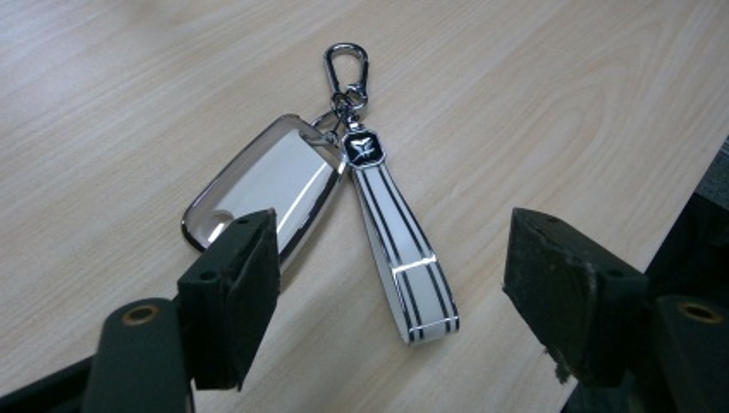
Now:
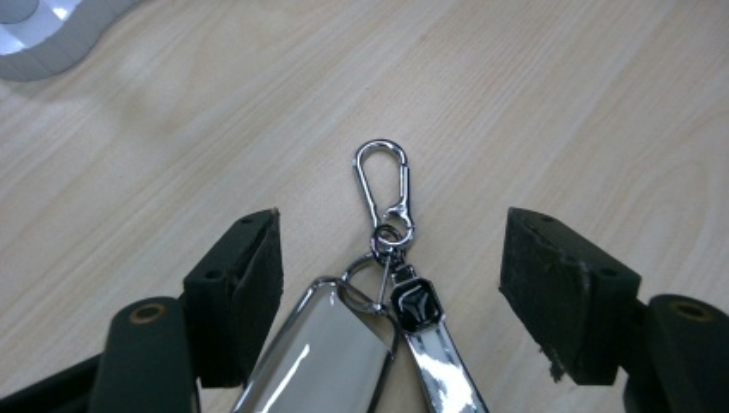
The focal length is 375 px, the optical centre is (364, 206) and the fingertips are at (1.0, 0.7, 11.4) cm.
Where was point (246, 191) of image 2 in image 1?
[234, 69]
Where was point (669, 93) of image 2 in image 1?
[579, 41]
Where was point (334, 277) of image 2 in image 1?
[298, 115]
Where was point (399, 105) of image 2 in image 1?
[366, 26]
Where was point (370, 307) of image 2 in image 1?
[324, 138]
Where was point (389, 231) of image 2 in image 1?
[346, 100]
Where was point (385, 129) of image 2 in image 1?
[353, 40]
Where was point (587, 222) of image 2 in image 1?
[509, 116]
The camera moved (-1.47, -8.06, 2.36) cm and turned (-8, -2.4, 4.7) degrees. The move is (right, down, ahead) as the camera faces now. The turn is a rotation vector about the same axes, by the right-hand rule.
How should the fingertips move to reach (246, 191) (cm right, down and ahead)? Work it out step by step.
In image 1: (234, 69)
Lens distortion: small
Corrected for the turn = (234, 69) rotated by (8, 2.4, -4.7) degrees = (231, 20)
Shift in y = 20 - 191 = -171 px
Pixels from centre = 20 - 206 = -186 px
Depth = (focal length * move down - pixels from centre * move ahead) / shift = (375 * (-8.06) - (-186) * 2.36) / (-171) = (-3022.5 - (-438.96)) / (-171) = -2583.54 / (-171) = 15.1 cm
Right of the camera = (x - centre x) * depth / focal length = (246 - 364) * 15.1 / 375 = -4.8 cm
Down from the camera = (y - centre y) * depth / focal length = (191 - 206) * 15.1 / 375 = -0.6 cm
Offset = (right, down, depth) - fingertips = (-4.8, -0.6, 15.1) - (1.0, 0.7, 11.4) = (-5.8, -1.3, 3.7) cm
Would the fingertips close on that exact spot? no
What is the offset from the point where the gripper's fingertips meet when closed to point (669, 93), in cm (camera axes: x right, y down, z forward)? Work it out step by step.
In image 1: (579, 41)
Lens distortion: small
Corrected for the turn = (579, 41) rotated by (8, 2.4, -4.7) degrees = (601, -52)
Shift in y = -52 - 93 = -145 px
Pixels from centre = -52 - 206 = -258 px
Depth = (focal length * move down - pixels from centre * move ahead) / shift = (375 * (-8.06) - (-258) * 2.36) / (-145) = (-3022.5 - (-608.88)) / (-145) = -2413.62 / (-145) = 16.6 cm
Right of the camera: about 13.7 cm
Down from the camera: about -5.1 cm
Offset = (right, down, depth) - fingertips = (13.7, -5.1, 16.6) - (1.0, 0.7, 11.4) = (12.7, -5.8, 5.2) cm
Would the fingertips close on that exact spot? no
